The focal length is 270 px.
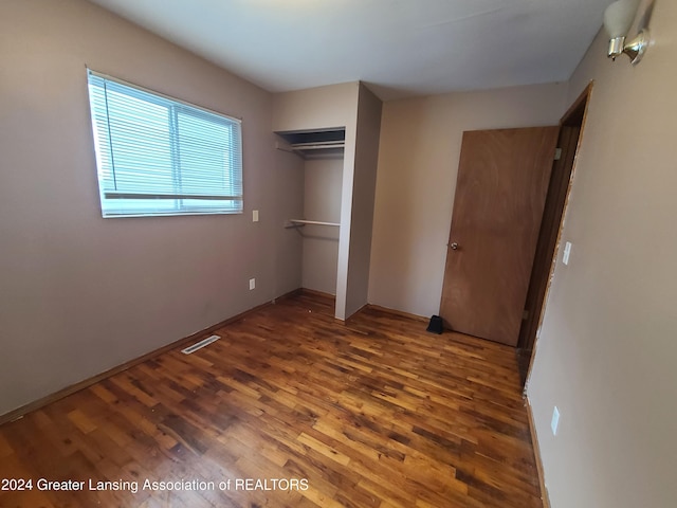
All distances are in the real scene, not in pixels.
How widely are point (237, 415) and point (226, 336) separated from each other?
109cm

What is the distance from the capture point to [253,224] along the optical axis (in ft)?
10.1

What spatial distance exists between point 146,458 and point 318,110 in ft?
10.0

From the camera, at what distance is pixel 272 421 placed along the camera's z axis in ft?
5.58

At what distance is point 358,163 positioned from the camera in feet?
9.19

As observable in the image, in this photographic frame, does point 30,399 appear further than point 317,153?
No

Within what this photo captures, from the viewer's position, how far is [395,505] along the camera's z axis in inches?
49.6

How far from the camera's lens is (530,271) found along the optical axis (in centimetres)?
264

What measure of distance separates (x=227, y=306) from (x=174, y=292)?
0.65 meters

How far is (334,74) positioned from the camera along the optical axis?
250 cm

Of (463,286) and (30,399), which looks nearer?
(30,399)

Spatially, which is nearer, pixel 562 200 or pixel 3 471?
pixel 3 471

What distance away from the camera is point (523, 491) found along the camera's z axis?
1357 mm

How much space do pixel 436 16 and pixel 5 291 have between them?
2.96 meters

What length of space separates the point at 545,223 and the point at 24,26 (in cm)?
393

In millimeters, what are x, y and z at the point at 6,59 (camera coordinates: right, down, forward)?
(-1754, -1026, 1434)

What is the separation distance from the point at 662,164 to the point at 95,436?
2.81 m

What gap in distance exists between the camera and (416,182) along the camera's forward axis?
3.08 meters

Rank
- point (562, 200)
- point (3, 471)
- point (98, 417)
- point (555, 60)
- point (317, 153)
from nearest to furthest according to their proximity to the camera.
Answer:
point (3, 471), point (98, 417), point (555, 60), point (562, 200), point (317, 153)

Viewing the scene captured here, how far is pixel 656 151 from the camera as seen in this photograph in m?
0.89

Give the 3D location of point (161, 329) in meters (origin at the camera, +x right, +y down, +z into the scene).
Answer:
(-1.53, 0.65, 2.35)

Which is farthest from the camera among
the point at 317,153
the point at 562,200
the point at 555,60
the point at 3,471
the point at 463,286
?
the point at 317,153

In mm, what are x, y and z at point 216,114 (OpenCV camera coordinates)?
(-1130, -1287, 2508)
